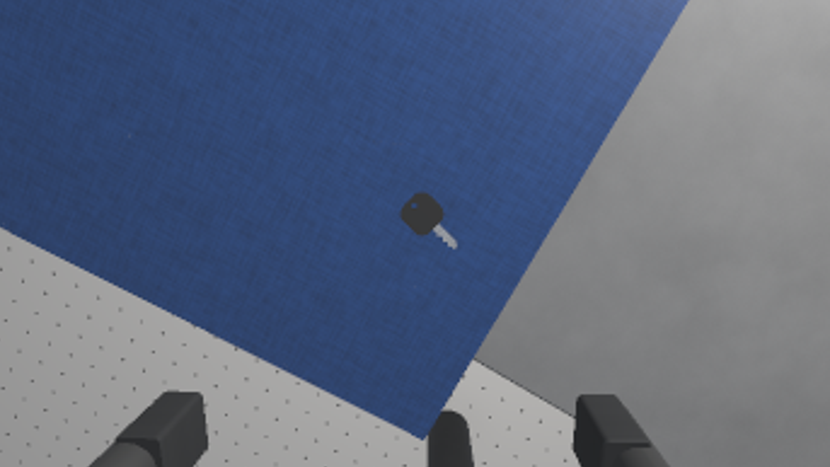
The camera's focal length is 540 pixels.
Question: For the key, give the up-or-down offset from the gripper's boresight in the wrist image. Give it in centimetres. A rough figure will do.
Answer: 2 centimeters up

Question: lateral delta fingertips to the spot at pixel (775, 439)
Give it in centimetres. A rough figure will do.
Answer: 27 centimeters to the right

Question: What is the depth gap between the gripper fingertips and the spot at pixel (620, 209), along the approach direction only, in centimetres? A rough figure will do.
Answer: about 25 centimeters

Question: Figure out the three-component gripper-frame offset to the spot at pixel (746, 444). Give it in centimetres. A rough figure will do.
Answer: 25 centimeters to the right; 15 centimeters down; 24 centimeters forward

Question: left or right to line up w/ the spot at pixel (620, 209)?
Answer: right

